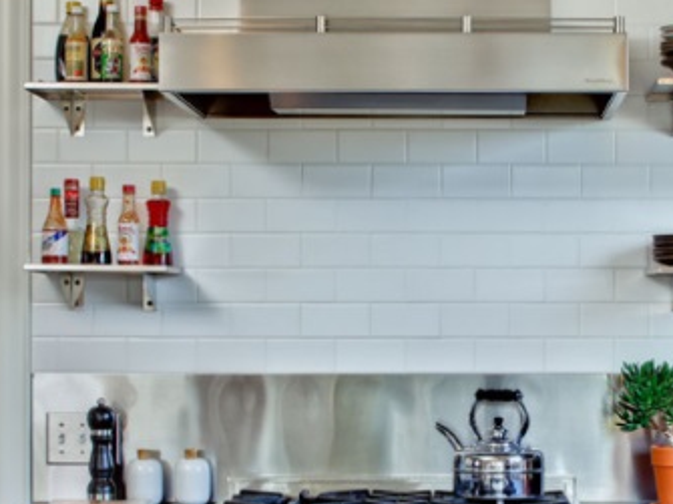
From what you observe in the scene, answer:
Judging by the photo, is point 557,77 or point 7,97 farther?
point 7,97

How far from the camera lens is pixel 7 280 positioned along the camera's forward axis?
13.4 feet

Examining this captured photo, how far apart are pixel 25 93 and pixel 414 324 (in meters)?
1.13

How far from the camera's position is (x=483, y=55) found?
3369 mm

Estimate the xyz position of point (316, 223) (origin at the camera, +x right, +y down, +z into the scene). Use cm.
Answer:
(-5, -7, 400)

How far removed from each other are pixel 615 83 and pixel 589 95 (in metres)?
0.33

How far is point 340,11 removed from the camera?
3.61 m

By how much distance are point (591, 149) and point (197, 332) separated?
3.57 ft

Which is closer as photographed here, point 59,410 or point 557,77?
point 557,77

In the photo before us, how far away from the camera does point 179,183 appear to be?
13.2 ft

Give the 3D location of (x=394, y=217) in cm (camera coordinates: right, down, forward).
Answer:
(15, -9, 398)

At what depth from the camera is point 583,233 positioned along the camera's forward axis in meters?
3.94

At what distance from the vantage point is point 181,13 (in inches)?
160

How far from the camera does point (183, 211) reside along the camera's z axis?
4.04 meters

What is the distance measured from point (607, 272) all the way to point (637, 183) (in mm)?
234

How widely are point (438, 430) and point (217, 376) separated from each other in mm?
580

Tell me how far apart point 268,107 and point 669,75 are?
38.5 inches

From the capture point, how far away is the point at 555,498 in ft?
11.9

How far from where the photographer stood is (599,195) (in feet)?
12.9

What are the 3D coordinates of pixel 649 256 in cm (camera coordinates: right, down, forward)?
(78, 1, 392)

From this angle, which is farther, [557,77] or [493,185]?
[493,185]
